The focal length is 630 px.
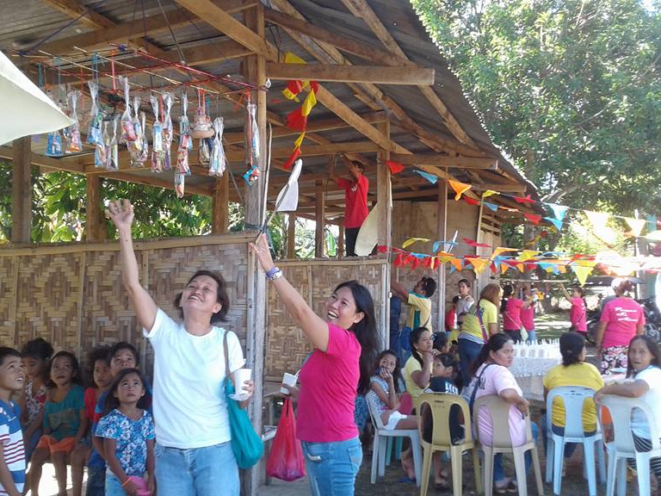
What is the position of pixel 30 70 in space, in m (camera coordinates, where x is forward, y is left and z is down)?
(4.58, 2.19, -1.30)

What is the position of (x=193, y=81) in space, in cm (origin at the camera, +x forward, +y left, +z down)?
(370, 81, -98)

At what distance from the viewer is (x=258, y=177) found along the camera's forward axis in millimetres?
4126

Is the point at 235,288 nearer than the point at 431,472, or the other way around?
the point at 235,288

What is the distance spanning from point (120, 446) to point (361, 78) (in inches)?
109

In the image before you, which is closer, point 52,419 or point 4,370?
point 4,370

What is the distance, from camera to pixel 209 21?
387cm

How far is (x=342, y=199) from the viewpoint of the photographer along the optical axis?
12.7 metres

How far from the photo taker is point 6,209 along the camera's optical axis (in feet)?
27.9

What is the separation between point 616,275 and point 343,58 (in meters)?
6.10

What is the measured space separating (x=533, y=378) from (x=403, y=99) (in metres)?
3.72

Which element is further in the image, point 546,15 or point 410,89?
point 546,15

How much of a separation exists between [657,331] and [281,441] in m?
14.3

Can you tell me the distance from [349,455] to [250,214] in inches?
70.8

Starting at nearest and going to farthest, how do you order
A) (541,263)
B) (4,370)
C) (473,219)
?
(4,370)
(541,263)
(473,219)

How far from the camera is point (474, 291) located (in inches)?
433

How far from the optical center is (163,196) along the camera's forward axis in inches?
396

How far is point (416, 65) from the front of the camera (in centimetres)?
422

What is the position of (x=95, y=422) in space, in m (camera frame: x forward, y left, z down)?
(3.87, 1.45, 1.07)

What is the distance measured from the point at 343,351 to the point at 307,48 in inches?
117

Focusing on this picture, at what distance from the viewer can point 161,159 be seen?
3560mm

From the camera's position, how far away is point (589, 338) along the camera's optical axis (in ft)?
52.5

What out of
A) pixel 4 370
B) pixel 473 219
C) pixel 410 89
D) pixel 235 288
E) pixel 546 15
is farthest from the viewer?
pixel 546 15
